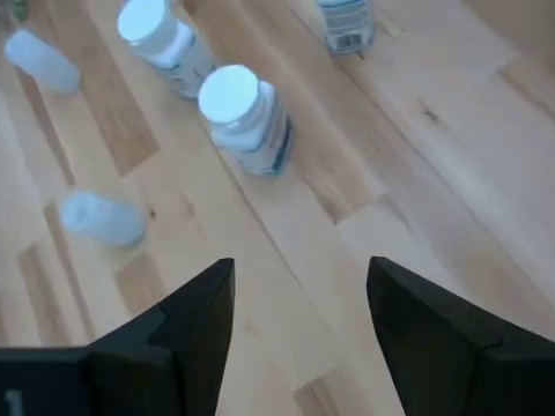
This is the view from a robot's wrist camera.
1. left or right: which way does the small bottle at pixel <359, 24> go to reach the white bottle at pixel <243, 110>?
left
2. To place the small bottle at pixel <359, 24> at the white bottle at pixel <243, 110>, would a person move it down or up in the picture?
down
